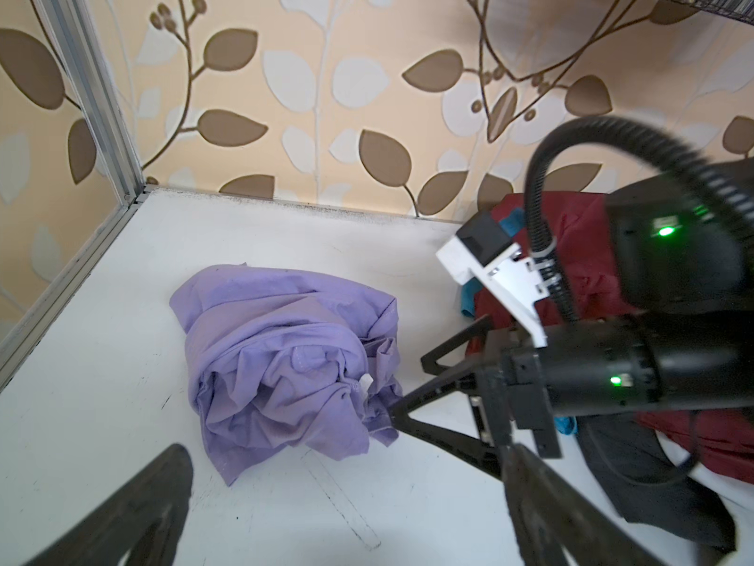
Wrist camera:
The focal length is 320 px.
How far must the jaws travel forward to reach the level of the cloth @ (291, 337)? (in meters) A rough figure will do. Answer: approx. 0.15 meters
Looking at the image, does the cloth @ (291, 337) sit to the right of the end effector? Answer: nope
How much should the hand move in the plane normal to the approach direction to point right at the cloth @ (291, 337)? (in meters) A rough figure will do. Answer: left: 0.04 meters, then down: 0.06 meters
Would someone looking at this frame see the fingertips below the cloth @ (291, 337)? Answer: yep
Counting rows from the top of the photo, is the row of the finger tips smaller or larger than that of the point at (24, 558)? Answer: smaller
